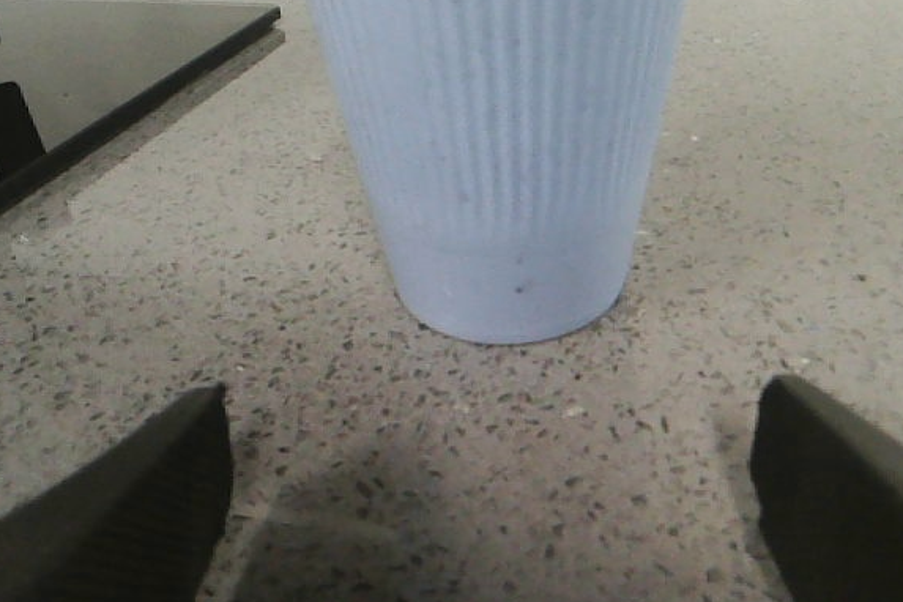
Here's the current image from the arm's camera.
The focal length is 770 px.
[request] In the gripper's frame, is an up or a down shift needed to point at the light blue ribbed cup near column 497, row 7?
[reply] You'd move up.
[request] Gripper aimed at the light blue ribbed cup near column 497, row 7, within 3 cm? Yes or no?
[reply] No.
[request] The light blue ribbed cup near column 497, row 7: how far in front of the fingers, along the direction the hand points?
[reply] It's 19 mm.
